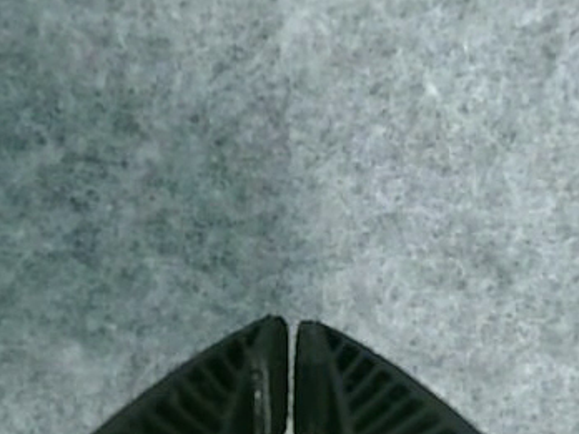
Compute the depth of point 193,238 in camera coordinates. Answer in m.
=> 0.142 meters.
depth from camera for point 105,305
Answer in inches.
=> 5.8 inches.
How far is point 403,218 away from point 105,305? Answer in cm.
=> 5.8 centimeters.
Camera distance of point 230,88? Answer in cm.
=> 13.7 centimeters.
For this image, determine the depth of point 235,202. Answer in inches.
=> 5.5 inches.
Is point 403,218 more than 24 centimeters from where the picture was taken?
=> No.
